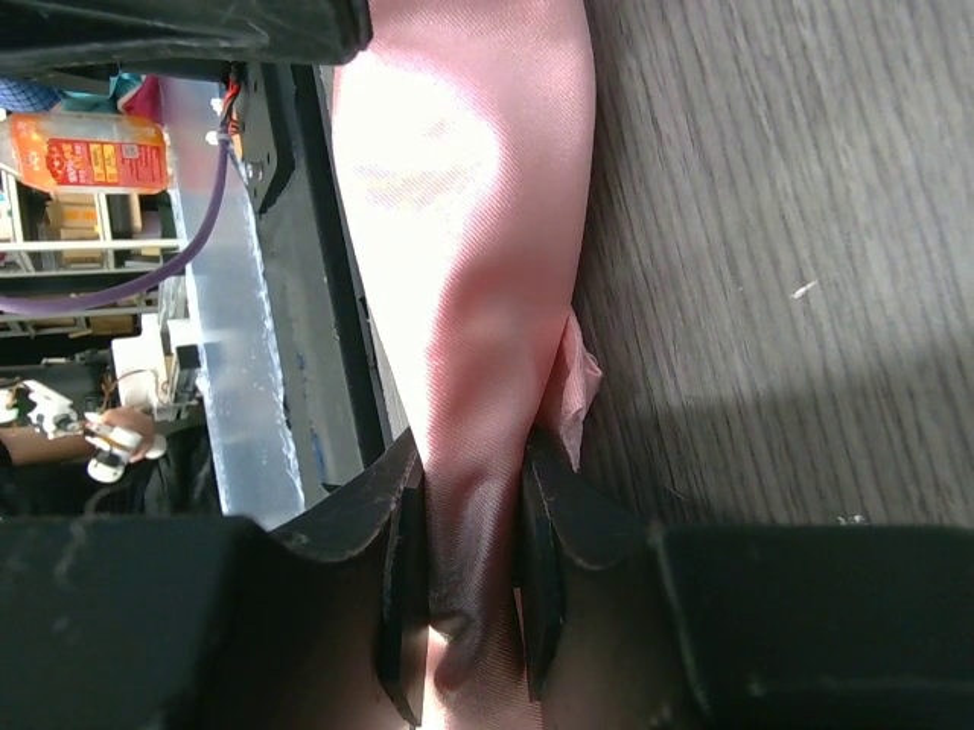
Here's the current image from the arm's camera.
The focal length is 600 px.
Q1. What is the separation between the fingertips and the pink napkin at <464, 110>? Use cm.
A1. 7.7

